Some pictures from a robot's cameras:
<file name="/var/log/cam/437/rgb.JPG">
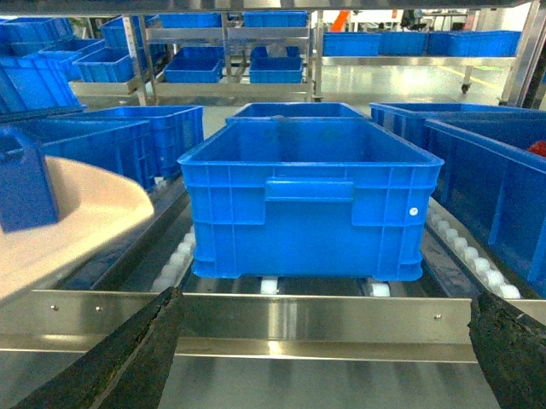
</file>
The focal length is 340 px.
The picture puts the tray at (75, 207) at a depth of 37.1 cm.
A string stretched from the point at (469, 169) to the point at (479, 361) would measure 58.7 cm.
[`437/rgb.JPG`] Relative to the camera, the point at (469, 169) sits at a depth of 61.2 cm.
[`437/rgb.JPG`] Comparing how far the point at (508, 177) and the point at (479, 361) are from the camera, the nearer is the point at (479, 361).
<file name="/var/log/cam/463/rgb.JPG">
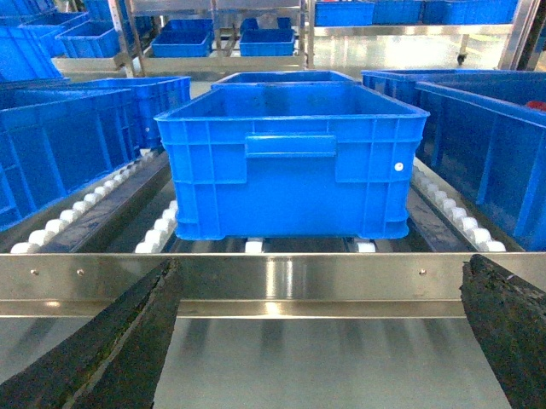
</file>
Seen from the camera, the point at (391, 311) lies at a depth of 40.9 cm.
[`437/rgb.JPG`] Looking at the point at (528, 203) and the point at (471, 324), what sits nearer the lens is the point at (471, 324).
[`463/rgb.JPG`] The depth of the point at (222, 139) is 39.0 cm.
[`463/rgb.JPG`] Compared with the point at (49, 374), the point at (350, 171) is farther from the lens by 34.7 cm.
